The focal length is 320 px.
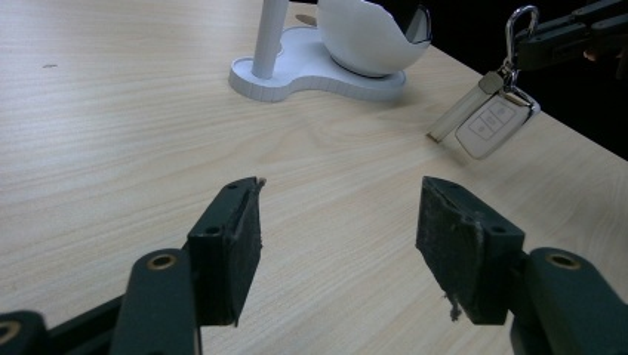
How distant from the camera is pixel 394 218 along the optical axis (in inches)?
9.21

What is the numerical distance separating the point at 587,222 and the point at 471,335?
22.4 cm

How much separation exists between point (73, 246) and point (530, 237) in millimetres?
316

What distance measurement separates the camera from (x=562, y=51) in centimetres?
24.4

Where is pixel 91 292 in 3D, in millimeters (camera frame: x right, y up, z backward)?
(-97, -50, -139)

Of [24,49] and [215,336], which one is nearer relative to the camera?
[215,336]

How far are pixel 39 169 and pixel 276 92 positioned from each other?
0.184m

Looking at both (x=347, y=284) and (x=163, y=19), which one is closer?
(x=347, y=284)

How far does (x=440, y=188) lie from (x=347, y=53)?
28.9 cm

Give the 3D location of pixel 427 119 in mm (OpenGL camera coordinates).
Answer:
(133, 69, -378)

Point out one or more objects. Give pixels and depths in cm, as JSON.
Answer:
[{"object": "white car key fob", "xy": [495, 124], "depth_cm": 28.6}]

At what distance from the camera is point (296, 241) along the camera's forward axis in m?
0.192

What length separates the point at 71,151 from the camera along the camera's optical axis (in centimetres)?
19.1

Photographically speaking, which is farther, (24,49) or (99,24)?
(99,24)

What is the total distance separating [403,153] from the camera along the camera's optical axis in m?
0.304

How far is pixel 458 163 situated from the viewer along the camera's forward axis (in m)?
0.321

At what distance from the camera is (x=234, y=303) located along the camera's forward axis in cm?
7.6

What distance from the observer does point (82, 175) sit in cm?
18.1
